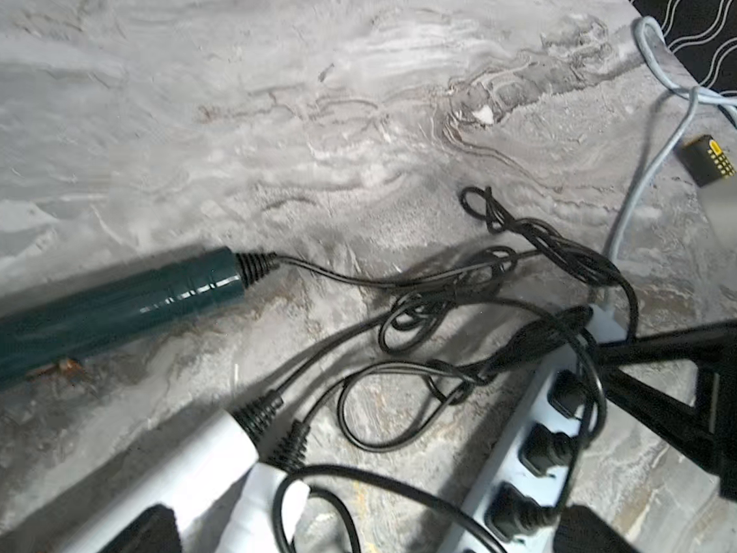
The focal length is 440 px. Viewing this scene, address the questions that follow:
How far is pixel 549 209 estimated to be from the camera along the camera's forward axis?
1.241 ft

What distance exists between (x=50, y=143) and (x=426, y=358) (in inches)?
10.85

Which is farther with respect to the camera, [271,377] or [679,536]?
[679,536]

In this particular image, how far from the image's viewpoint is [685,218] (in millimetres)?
421

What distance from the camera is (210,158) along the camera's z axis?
1.008 ft

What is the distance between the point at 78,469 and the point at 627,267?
0.419 m

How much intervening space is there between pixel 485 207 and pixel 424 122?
85 millimetres

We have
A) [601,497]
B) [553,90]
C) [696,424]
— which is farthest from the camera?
[553,90]

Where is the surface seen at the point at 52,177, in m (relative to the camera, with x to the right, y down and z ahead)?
(-0.196, -0.057, 0.274)

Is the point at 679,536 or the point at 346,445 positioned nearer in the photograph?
the point at 346,445

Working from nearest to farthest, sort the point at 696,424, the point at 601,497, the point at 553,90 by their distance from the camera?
1. the point at 696,424
2. the point at 601,497
3. the point at 553,90

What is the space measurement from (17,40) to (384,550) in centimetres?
38.7

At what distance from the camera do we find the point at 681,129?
0.459 metres

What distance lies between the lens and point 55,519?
220mm

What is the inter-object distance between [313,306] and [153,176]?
0.132 m

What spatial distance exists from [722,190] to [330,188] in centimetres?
23.2

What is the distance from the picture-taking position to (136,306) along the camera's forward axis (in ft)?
0.760

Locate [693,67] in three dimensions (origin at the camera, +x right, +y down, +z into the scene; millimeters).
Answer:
(403, -241, 545)

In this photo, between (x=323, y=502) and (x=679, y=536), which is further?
(x=679, y=536)

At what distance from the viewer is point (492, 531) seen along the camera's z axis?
0.830ft

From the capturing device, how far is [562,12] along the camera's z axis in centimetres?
47.5

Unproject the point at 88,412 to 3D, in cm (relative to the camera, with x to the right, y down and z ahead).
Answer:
(-15.3, 7.0, 23.9)

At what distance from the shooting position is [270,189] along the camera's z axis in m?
0.313
